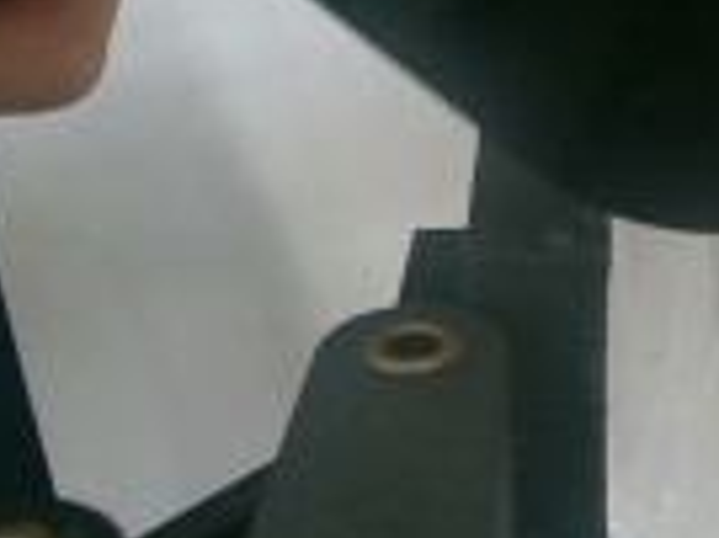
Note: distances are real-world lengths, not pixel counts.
- Distance of the point at 61,354 relative to the point at 695,327? Round it.
- 0.18 metres
- Is the point at 354,263 more distant from the camera than 0.1 metres? (Y/N)
- Y
- Distance, the point at 141,300 to the point at 657,332? Round it.
- 0.17 metres
